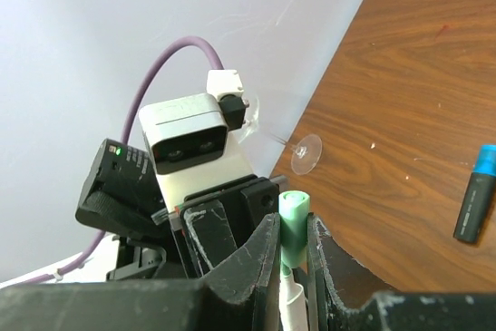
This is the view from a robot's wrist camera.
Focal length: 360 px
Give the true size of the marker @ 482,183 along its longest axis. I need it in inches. 4.1
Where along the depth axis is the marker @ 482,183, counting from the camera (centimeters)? 36.4
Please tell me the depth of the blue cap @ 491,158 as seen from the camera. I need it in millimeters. 366
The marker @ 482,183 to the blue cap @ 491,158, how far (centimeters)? 2.8
